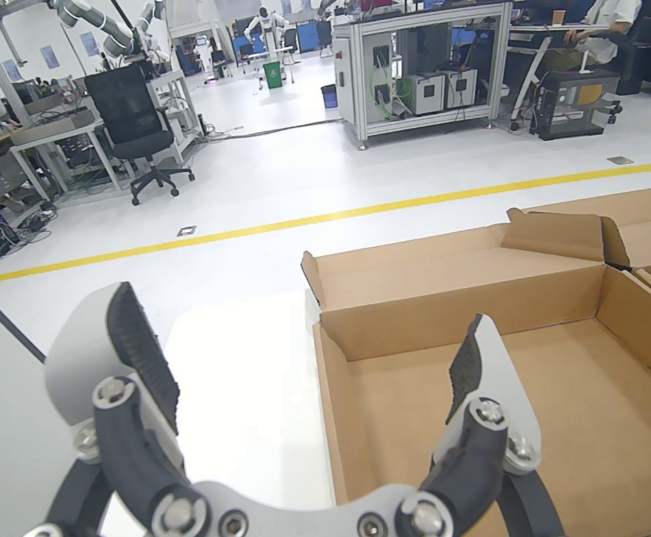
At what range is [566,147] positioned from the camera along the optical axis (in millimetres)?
2541

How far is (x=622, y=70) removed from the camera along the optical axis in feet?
10.07

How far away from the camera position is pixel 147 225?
7.980 feet

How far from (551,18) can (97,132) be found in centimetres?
384.5

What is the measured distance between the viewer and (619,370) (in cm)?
31.6

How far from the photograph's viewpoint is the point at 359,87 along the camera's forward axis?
9.111ft

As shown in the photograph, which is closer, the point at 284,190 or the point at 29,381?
the point at 29,381

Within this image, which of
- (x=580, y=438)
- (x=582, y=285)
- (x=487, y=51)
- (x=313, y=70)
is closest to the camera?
(x=580, y=438)

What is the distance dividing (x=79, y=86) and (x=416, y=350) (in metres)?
4.21

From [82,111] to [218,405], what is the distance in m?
3.61

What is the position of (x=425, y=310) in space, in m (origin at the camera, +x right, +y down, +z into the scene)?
(0.106, 0.045, 0.355)

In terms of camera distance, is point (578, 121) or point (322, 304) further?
point (578, 121)

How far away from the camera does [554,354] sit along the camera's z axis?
0.34 metres

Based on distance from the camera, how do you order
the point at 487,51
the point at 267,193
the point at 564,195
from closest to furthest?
the point at 564,195, the point at 267,193, the point at 487,51

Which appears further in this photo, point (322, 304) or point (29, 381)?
point (29, 381)

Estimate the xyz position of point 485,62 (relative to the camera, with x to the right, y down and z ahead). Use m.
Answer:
(1.392, -1.789, 3.022)

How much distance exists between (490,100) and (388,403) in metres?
3.41

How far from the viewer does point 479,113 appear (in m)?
3.02

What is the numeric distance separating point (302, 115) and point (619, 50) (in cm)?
307.6

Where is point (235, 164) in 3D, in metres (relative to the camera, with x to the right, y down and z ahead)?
(-0.880, -1.015, 3.218)

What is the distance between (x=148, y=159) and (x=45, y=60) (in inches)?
94.35

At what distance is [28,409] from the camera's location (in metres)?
0.43

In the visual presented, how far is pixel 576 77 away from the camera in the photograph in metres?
2.56
